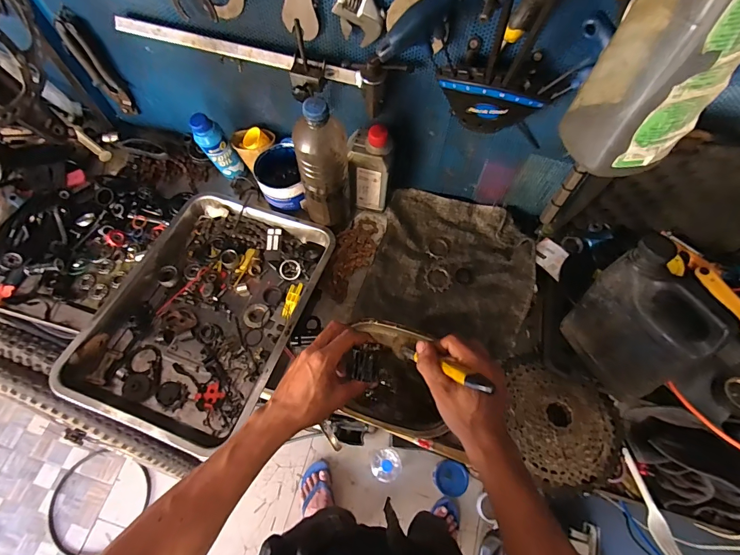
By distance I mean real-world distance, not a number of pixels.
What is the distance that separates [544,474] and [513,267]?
12.53 inches

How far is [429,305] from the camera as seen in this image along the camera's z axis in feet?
2.120

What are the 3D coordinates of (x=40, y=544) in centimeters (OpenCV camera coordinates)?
(-104.5, 84.9, 120.5)

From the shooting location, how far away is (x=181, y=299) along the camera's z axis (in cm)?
63.8

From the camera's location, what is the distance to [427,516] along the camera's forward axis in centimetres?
90.6

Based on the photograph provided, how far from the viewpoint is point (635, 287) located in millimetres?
426

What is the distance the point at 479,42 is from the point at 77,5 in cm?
60.2

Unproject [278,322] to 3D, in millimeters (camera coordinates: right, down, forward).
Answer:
(-149, 73, 617)

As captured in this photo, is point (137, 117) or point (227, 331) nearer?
point (227, 331)

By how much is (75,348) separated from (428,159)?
0.624 meters

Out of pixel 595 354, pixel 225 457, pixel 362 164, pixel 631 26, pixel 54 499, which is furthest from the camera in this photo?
pixel 54 499

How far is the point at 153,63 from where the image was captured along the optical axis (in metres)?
0.621

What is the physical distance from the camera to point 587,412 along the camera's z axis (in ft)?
1.776

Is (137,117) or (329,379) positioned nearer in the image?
(329,379)

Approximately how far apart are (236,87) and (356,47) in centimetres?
23.0

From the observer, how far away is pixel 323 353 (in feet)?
1.457

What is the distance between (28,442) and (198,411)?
4.279ft

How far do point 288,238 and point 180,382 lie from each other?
0.291 metres

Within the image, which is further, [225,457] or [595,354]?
[595,354]

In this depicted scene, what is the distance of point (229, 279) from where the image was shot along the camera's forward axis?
0.660 m

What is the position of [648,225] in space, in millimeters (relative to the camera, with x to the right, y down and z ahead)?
(459, -86, 626)

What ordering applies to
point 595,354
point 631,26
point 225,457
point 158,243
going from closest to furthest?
1. point 631,26
2. point 225,457
3. point 595,354
4. point 158,243

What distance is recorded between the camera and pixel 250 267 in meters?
0.664
